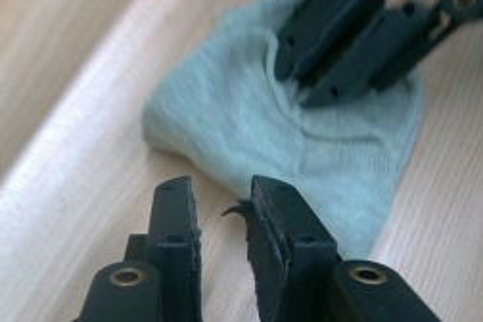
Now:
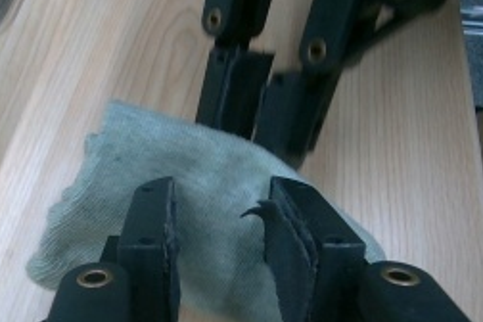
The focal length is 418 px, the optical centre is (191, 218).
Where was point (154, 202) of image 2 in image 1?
on the gripper
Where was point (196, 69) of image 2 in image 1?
out of view
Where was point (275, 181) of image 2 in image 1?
on the gripper
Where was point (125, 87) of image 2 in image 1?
out of view
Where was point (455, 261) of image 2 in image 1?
out of view
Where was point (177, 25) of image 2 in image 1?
out of view
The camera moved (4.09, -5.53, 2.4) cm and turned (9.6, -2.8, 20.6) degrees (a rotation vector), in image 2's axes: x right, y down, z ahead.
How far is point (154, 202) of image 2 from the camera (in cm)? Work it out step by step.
In image 1: it moves with the camera, so can't triangulate
Depth ≈ 8.5 cm
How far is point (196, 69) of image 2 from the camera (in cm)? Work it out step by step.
In image 1: out of view, so can't triangulate
Depth ≈ 17.3 cm
